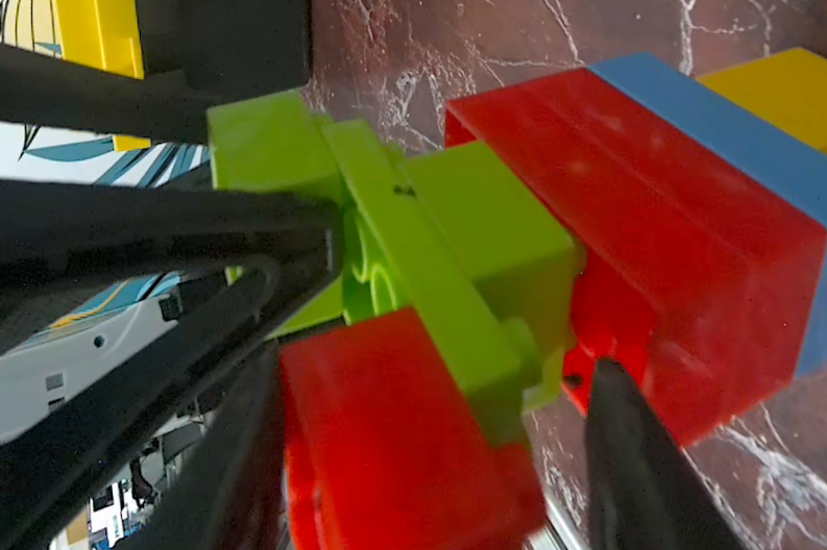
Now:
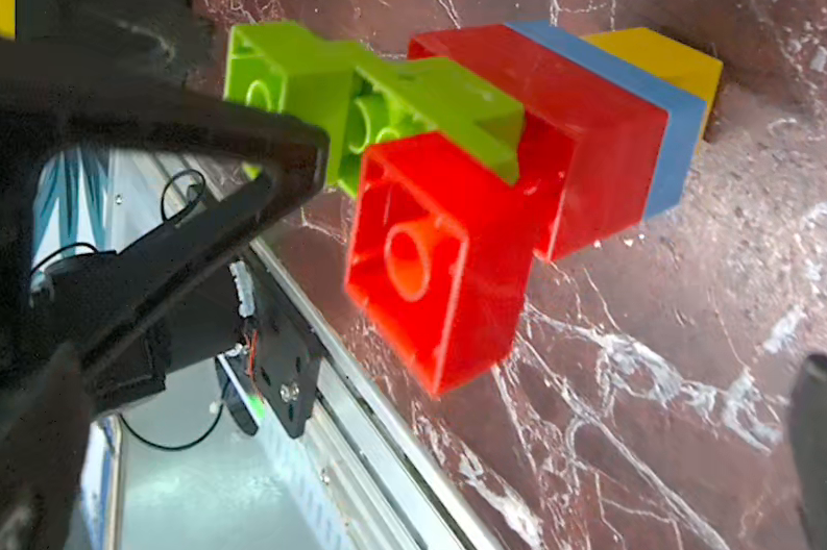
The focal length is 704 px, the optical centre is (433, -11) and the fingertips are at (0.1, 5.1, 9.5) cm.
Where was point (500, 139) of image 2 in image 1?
[505, 318]
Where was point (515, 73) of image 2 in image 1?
[582, 169]
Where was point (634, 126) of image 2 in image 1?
[767, 268]
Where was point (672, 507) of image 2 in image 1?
out of view
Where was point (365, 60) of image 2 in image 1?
[362, 159]
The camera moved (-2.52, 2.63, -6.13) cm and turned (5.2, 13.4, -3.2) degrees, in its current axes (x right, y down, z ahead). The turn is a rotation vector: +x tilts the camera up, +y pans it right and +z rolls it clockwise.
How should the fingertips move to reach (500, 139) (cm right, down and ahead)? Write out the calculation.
Match in image 1: (505, 318)
Lens distortion: small
Without the rotation = (505, 318) rotated by (-5.2, -13.4, 3.2) degrees = (318, 401)
Disparity in y = 401 − 139 = 262 px
Pixels from centre = 401 − (-11) = 412 px
Depth = (focal length × move down − pixels from centre × move ahead) / disparity = (704 × 2.63 − 412 × (-6.13)) / 262 = (1851.52 − (-2525.56)) / 262 = 4377.08 / 262 = 16.7 cm
Right of the camera ≈ 1.6 cm
Down from the camera ≈ 3.3 cm
From the fingertips = (right, down, depth) − fingertips = (1.6, 3.3, 16.7) − (0.1, 5.1, 9.5) = (1.5, -1.8, 7.2) cm
Between the fingers? no
